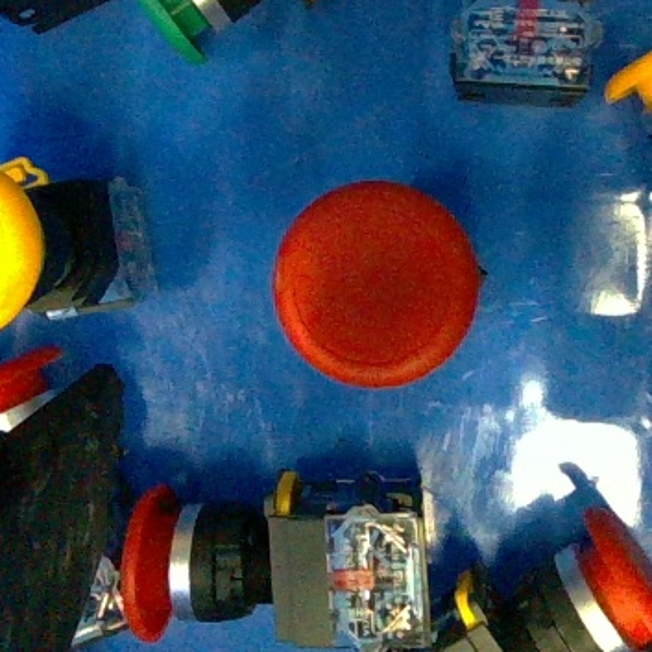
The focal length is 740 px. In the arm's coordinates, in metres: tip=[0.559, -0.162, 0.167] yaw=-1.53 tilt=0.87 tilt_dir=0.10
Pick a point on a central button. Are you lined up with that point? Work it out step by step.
Central button: at (374, 281)
Where the gripper would land, going straight down: (401, 436)
Error right in the image ≈ -0.006 m
Error up in the image ≈ 0.022 m
Image right, in the arm's axes = (cos(yaw), sin(yaw)) = (cos(-1.53), sin(-1.53)) = (0.041, -0.999)
Image up, in the arm's axes = (-sin(yaw), cos(yaw)) = (0.999, 0.041)
Move = error right * image right + error up * image up = -0.006 * (0.041, -0.999) + 0.022 * (0.999, 0.041) = (0.022, 0.007) m
New position = tip + move = (0.559, -0.162) + (0.022, 0.007) = (0.581, -0.155) m
Length of the move = sqrt(0.022^2 + 0.007^2) = 0.023 m
Lined up (within 0.02 m)? 0.023 >= 0.02, so no
